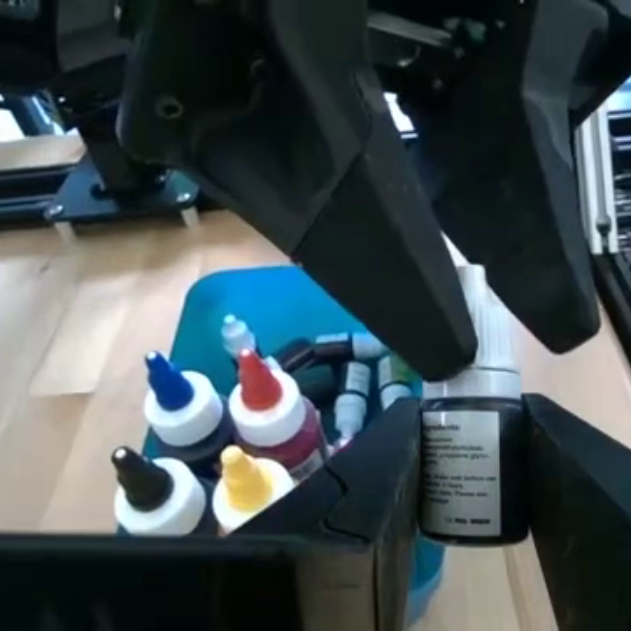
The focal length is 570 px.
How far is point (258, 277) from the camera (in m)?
0.327
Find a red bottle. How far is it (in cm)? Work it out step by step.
Position in the image: (276, 418)
Edge pixels: (238, 441), (300, 394)
Apparent size = sqrt((300 - 238)^2 + (441 - 394)^2) = 78 px
Actual size ≈ 2.9 cm
Depth = focal length * actual size / apparent size = 570 * 2.9 / 78 = 21.2 cm
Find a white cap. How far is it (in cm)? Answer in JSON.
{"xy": [489, 377], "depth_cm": 10.0}
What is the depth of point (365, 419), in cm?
31.3
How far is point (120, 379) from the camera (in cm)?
35.8
